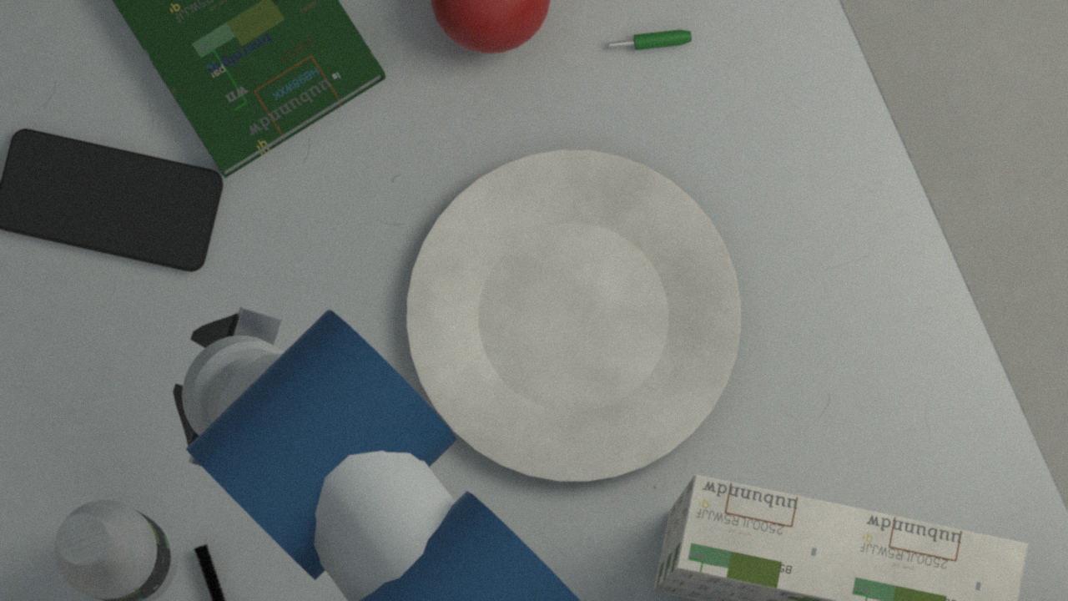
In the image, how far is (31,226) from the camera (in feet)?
6.593

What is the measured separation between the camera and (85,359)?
2006mm

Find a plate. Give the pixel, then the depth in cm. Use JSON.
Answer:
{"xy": [573, 315], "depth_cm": 200.7}

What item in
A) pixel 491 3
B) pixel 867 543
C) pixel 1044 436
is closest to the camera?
pixel 867 543

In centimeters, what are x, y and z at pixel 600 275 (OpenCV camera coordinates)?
(4.4, -1.6, 201.1)

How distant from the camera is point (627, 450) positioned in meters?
1.985

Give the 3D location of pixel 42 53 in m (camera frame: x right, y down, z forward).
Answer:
(-0.331, -0.166, 2.035)

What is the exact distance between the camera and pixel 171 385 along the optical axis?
2.004m

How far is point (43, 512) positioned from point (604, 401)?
0.378 m

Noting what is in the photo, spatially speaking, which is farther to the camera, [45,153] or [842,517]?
[45,153]

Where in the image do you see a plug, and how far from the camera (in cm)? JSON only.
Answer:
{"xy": [656, 40], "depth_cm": 202.7}

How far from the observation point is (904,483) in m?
1.997

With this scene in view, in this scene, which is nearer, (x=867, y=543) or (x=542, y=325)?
(x=867, y=543)

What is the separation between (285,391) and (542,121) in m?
0.585

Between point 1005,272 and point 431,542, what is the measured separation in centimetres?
130.9

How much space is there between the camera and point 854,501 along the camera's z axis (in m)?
1.995

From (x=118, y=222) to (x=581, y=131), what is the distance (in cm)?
31.6

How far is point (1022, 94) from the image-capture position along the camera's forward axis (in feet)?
8.824

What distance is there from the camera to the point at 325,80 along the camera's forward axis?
6.599 ft
